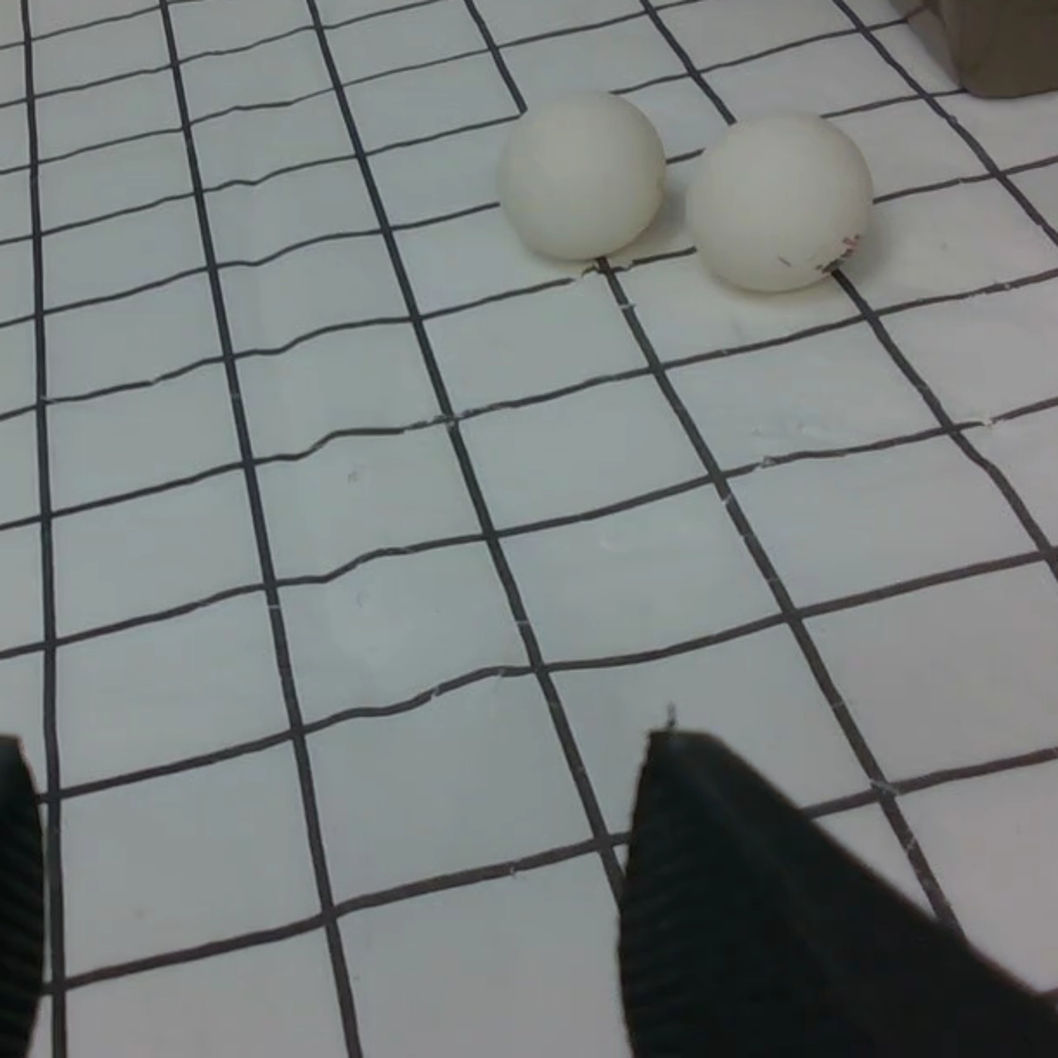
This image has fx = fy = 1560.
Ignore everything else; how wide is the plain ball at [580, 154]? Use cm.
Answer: 4.0 cm
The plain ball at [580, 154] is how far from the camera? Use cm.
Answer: 37.3 cm from the camera.
